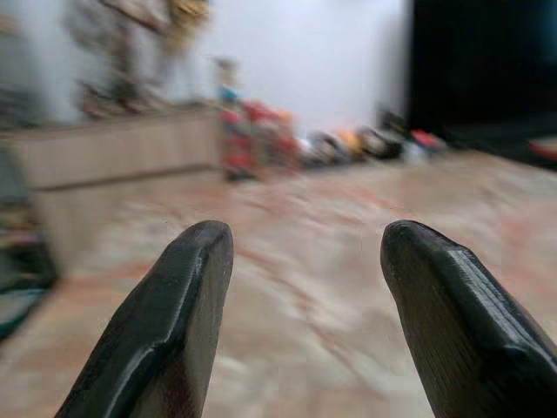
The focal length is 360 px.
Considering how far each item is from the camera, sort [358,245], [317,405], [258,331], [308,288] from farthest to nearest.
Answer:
[358,245] → [308,288] → [258,331] → [317,405]

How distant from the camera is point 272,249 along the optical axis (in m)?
0.485

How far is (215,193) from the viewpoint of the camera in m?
0.831

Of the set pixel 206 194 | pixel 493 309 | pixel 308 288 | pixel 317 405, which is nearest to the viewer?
pixel 493 309

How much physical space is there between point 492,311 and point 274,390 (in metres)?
0.242

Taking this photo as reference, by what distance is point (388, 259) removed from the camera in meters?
0.101

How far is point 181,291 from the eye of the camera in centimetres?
6.3

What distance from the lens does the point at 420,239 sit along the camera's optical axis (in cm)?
8.4

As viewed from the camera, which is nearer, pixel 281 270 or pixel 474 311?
pixel 474 311

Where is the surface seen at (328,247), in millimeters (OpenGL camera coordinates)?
(62, -50, -474)

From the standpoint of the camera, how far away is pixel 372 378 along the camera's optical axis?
269 mm

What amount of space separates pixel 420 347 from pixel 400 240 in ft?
0.086

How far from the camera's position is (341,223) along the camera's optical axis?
54.5cm

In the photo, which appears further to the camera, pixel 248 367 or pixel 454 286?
pixel 248 367

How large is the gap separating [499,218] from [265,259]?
341 millimetres

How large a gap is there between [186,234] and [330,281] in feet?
1.085

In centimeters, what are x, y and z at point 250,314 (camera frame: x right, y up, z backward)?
(-3.2, -10.6, -35.8)

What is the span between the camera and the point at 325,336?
31.7 centimetres

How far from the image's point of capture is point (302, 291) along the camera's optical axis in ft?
1.268

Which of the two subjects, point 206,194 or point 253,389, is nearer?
point 253,389

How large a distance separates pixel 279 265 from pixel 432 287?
1.240ft

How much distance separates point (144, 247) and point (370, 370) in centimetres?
39.3

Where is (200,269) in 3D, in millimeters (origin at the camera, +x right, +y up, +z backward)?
(-16, -12, -69)
